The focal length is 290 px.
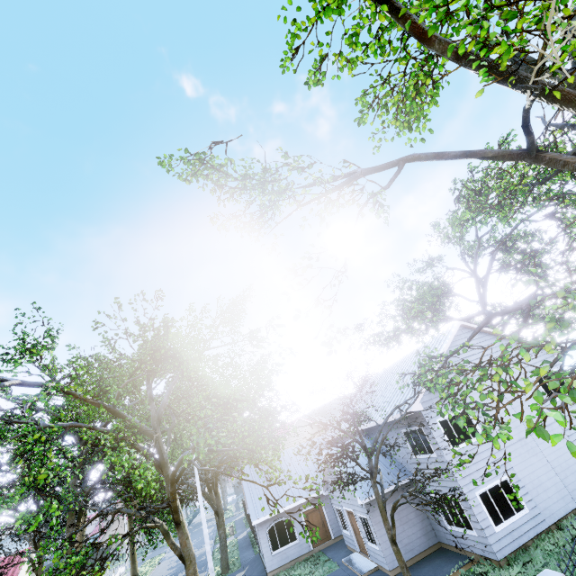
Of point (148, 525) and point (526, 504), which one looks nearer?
point (148, 525)

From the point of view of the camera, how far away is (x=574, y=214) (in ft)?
29.6

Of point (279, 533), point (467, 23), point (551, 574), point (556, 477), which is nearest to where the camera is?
point (467, 23)

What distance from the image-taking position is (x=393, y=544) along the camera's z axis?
10.4 meters

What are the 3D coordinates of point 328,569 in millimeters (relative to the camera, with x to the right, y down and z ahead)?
(2362, 16220, 16609)

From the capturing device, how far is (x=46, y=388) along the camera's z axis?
7367 mm

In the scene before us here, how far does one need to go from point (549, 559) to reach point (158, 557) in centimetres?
4811

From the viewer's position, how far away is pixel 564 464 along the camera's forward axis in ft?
44.8

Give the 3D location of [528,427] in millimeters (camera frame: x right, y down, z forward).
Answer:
(2573, 1486, 3078)

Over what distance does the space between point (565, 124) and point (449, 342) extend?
36.6 feet

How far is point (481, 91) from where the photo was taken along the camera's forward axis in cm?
473

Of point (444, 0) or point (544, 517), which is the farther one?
point (544, 517)

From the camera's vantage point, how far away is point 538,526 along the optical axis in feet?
39.7

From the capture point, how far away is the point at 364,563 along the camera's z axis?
15.2m

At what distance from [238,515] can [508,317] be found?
5144cm

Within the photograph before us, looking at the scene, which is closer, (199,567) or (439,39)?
(439,39)

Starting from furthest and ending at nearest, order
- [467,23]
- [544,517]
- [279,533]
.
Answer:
[279,533] > [544,517] > [467,23]

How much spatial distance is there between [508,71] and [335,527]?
26.0 meters

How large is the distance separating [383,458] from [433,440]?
4634mm

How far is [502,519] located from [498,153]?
14430 mm

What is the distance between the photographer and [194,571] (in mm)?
11000

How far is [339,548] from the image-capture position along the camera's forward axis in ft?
61.7

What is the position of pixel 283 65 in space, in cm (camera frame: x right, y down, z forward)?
(-11, -591, 764)
